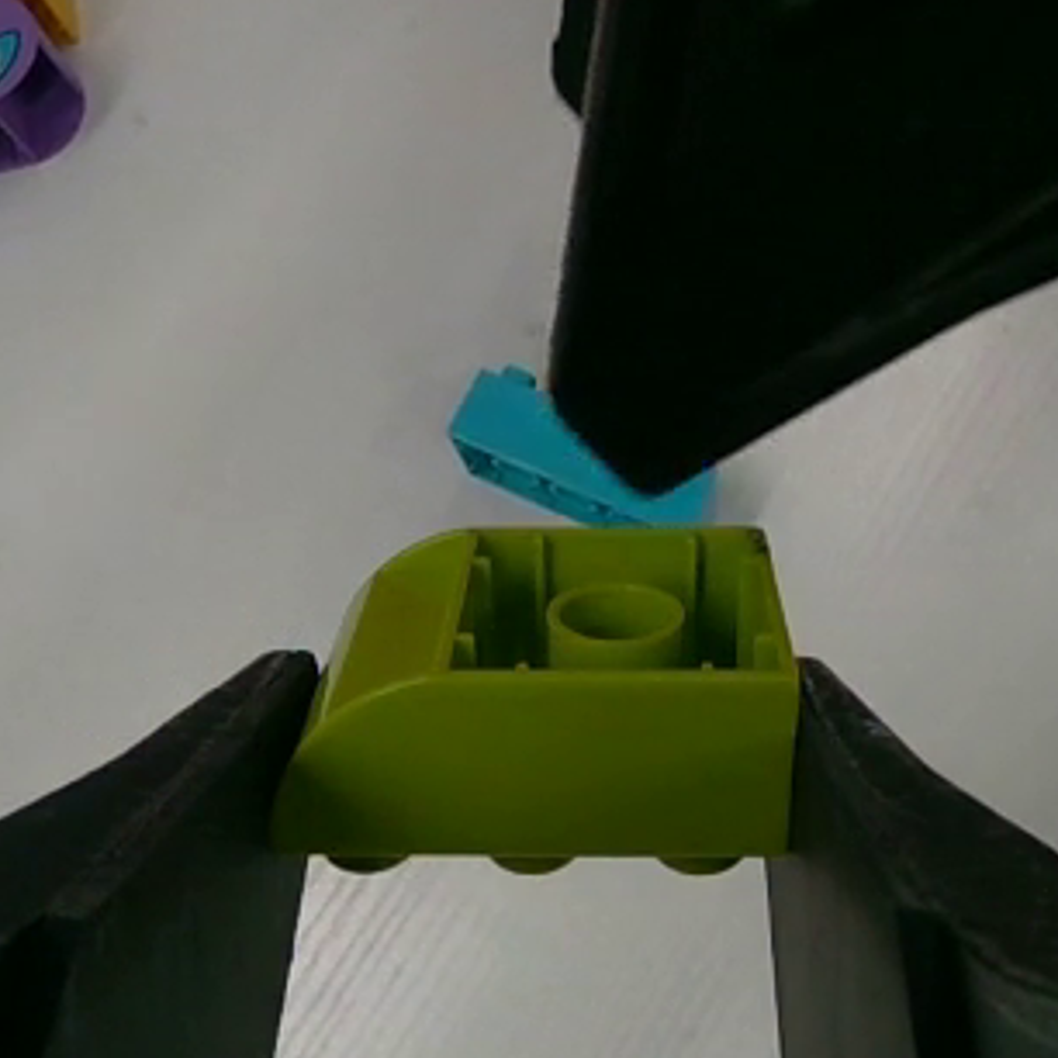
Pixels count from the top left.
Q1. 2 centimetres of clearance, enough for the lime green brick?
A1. no

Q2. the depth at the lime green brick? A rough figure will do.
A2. about 12 centimetres

